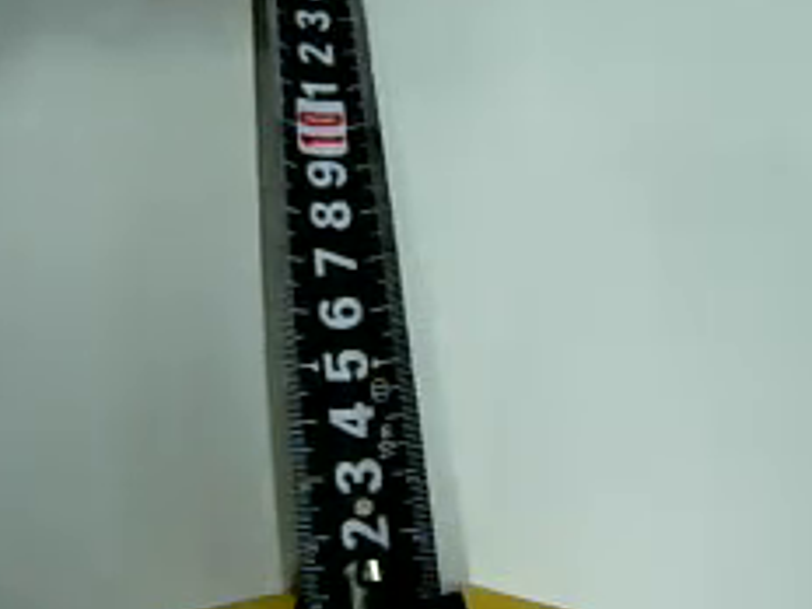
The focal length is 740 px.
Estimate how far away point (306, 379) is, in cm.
12.1
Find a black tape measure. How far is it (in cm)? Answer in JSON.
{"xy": [365, 579], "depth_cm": 10.8}
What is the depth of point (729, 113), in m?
0.162
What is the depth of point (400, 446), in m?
0.117
